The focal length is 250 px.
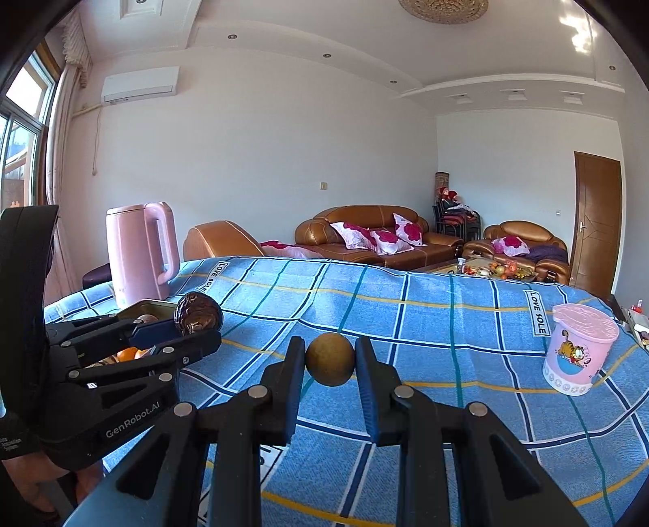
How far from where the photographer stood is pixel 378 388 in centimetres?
8.1

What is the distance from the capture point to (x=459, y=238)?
126.86 inches

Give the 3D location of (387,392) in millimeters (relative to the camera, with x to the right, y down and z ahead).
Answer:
(21, 40, 79)

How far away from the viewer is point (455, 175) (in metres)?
3.694

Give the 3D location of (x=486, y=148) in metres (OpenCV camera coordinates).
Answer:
(2.637, -2.177, 3.094)

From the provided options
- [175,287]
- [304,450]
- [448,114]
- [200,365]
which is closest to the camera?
[304,450]

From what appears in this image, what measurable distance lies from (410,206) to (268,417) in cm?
398.9

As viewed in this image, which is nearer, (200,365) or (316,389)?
(316,389)

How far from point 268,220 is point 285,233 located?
0.799 ft

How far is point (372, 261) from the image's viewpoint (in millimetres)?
2179

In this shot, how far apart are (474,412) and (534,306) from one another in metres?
0.366

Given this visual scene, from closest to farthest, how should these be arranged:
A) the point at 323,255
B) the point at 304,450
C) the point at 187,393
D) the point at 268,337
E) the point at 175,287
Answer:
the point at 304,450
the point at 187,393
the point at 268,337
the point at 175,287
the point at 323,255

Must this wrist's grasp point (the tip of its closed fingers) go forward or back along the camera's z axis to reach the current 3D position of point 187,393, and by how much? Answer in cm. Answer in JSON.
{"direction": "forward", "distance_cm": 8.2}

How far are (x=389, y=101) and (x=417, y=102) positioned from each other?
0.718 m

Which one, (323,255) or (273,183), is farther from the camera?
(273,183)

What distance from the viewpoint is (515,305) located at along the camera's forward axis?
1.011ft

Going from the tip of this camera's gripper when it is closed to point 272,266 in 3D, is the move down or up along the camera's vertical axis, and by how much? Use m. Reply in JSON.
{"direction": "up", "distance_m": 0.062}

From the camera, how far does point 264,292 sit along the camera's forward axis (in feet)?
1.442

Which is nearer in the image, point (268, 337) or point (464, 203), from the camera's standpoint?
point (268, 337)

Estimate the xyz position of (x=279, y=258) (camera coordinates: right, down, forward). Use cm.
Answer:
(-9.9, -4.2, 50.8)

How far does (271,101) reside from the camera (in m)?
2.163

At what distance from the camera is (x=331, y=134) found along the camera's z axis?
266.5cm

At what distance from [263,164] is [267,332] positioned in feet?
7.931

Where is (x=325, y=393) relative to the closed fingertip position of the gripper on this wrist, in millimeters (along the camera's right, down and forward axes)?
(-3, 78, 101)

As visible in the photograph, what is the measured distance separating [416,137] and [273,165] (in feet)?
8.499

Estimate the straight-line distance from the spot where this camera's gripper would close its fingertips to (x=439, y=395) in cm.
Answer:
15.7

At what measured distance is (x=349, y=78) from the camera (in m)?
2.571
